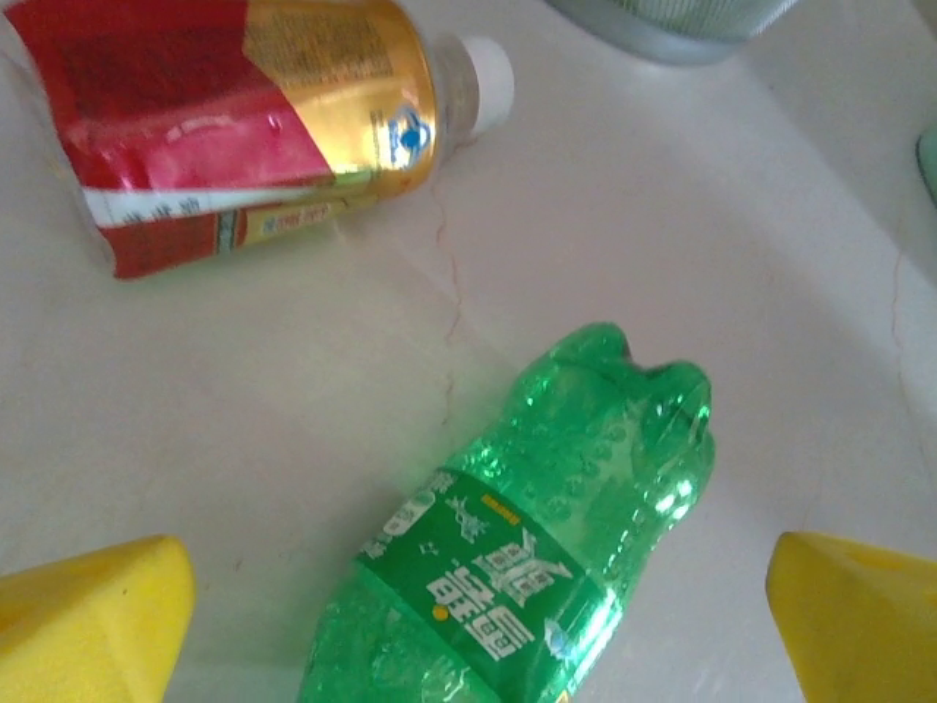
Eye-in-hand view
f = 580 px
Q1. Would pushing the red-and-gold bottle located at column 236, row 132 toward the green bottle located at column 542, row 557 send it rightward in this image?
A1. yes

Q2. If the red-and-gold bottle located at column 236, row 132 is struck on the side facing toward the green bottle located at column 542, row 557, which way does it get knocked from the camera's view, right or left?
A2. left

